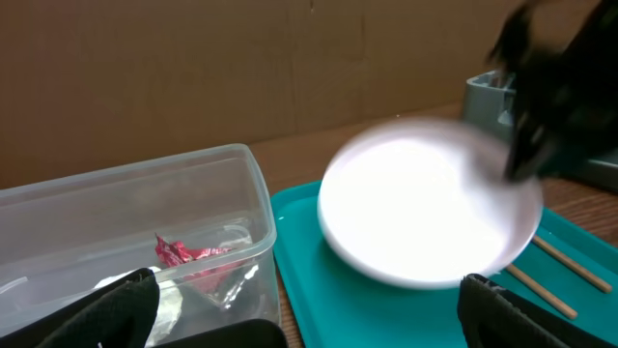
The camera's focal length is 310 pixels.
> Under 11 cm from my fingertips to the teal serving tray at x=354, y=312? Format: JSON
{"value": false}
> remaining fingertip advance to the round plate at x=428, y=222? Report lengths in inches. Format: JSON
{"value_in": 6.9}
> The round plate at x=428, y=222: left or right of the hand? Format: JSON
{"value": "right"}
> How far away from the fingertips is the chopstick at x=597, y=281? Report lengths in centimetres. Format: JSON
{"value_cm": 32.1}
